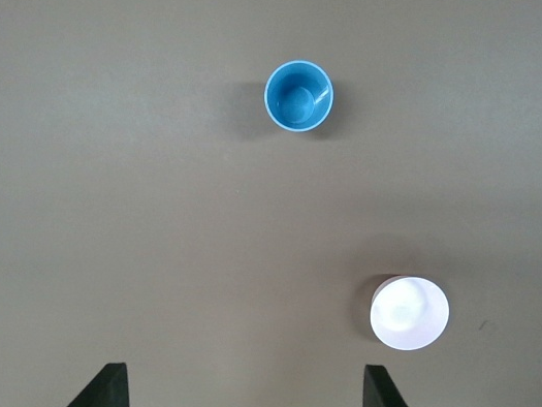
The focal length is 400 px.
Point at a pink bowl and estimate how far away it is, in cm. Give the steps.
Pixel: (409, 312)
Opposite edges: (370, 313), (449, 313)
Apparent size = 449 − 370 = 79 px
Actual size ≈ 12.0 cm
Depth = focal length × actual size ÷ apparent size = 400 × 12.0 ÷ 79 = 60.8 cm
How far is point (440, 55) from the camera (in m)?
0.563
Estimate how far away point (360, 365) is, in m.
0.671
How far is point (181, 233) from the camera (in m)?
0.630
